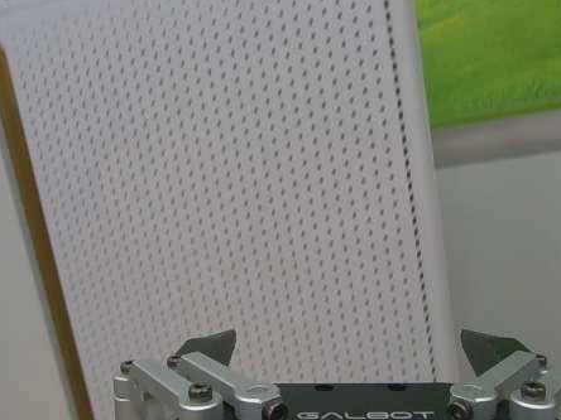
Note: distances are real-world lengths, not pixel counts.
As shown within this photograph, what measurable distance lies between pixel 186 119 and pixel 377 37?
0.831 ft

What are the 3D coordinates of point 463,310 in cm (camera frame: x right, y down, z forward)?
(41.3, 22.9, 109.0)

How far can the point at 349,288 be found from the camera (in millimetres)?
613

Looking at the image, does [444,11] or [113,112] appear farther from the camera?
[444,11]

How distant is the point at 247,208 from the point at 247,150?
73mm

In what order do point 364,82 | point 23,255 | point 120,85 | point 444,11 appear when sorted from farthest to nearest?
point 444,11
point 23,255
point 120,85
point 364,82

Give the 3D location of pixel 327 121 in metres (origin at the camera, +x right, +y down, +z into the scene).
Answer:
(0.056, -0.103, 0.586)

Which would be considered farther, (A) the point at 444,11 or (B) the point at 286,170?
(A) the point at 444,11

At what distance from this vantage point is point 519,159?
3.292 feet

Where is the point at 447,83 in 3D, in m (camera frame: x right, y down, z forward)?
(0.349, -0.263, 1.022)

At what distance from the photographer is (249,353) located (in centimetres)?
67.2

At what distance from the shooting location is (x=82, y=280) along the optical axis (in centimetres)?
73.7

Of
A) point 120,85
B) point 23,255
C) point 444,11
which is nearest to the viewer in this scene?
point 120,85

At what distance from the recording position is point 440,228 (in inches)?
23.34

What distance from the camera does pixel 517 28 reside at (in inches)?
37.92

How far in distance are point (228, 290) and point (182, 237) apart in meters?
0.092

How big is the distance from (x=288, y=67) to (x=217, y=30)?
0.098 metres

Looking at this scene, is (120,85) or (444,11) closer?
(120,85)

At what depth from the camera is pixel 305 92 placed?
1.933 feet

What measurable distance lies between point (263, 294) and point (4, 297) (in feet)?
1.465

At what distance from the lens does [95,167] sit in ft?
2.280

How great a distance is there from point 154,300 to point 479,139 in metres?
0.725

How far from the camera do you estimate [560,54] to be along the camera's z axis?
3.107ft
